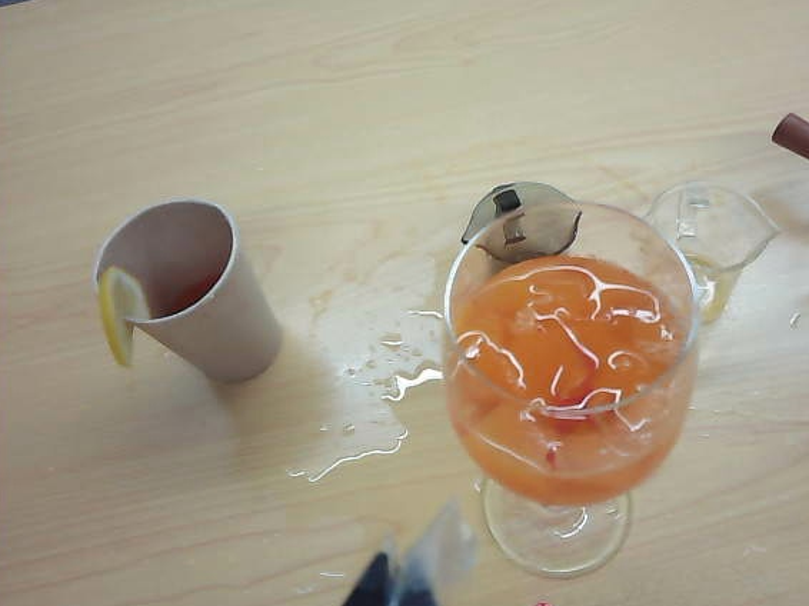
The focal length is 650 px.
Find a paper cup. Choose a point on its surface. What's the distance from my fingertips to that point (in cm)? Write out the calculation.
Where the fingertips would meet: at (394, 580), depth ≈ 9.5 cm
Paper cup: at (212, 318), depth ≈ 32.6 cm
Forward = object depth - fingertip depth = 32.6 - 9.5 = 23.1 cm
Right of the fingertips ≈ -11.4 cm
Down from the fingertips ≈ -3.9 cm
Distance = √(forward² + right² + down²) = √(23.1² + (-11.4)² + (-3.9)²) = 26.1 cm
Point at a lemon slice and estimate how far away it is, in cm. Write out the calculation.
Position in the image: (123, 300)
Opposite edges: (114, 267), (132, 348)
Size in the image = √((132 - 114)² + (348 - 267)²) = 83 px
Physical size ≈ 3.9 cm
Distance from the camera = focal length × physical size / size in the image = 650 × 3.9 / 83 = 30.5 cm
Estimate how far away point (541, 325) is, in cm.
20.1
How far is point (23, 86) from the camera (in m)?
0.572
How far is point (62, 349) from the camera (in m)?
0.422
